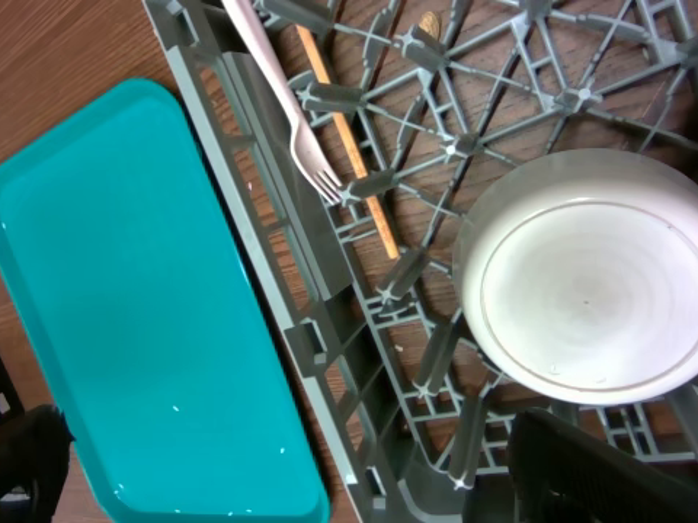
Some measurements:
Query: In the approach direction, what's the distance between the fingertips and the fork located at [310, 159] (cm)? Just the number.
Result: 23.1
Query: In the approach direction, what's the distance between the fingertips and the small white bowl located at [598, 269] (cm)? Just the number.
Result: 9.7
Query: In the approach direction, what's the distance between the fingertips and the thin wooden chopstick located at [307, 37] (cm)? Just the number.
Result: 23.6
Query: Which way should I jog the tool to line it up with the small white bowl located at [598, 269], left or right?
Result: right
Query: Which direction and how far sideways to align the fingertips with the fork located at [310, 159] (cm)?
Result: right: 1.2
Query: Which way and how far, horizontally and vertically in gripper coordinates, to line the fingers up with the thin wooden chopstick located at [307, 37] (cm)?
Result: right: 1.0 / up: 7.6
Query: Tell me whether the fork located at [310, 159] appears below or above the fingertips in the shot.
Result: Above
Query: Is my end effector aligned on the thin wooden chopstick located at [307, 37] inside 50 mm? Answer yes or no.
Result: No
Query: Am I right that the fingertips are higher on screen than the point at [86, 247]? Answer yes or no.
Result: No
